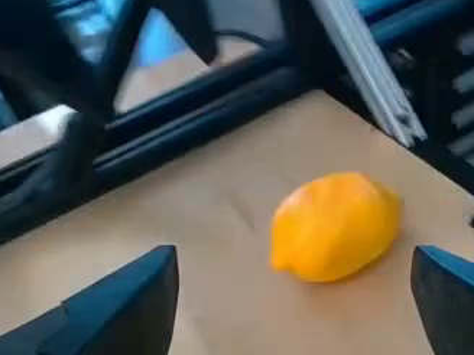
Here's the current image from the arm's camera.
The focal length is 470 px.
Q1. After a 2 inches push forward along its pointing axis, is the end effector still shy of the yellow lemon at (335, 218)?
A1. yes

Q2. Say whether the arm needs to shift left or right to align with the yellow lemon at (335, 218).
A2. For the yellow lemon at (335, 218), it's right.

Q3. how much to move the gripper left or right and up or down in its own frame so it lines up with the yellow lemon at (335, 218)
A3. You'd move 1.2 inches to the right and 1.6 inches down.

